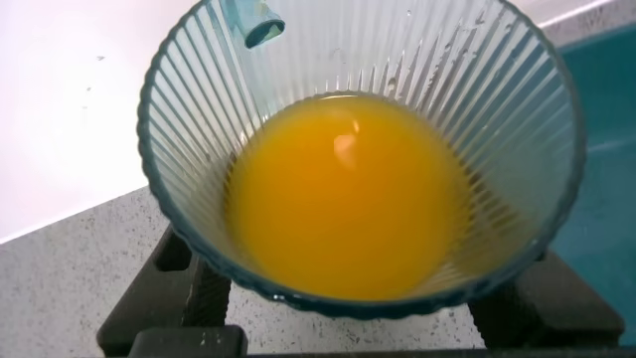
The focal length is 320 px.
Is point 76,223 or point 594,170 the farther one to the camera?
point 76,223

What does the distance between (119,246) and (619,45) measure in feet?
1.480

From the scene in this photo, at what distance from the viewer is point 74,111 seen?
0.280 metres

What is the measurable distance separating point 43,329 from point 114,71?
29.8 centimetres

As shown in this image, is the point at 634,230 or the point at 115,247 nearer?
the point at 634,230

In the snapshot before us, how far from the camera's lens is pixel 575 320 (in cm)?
6.9

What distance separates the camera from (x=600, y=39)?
0.177 m

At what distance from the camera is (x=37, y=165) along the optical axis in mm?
328

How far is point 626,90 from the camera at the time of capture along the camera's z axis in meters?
0.195

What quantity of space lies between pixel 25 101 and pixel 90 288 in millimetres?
201

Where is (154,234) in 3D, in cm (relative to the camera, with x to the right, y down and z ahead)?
(-17.0, 6.1, 34.5)

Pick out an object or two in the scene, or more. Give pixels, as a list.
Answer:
- orange liquid (342, 194)

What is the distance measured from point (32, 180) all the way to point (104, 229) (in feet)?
0.291

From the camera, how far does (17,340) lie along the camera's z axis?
35.2 cm

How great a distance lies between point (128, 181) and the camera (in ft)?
1.225

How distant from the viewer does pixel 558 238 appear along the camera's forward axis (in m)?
0.214

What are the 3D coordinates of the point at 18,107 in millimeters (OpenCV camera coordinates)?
(-248, -59, 268)

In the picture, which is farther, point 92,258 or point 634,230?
point 92,258
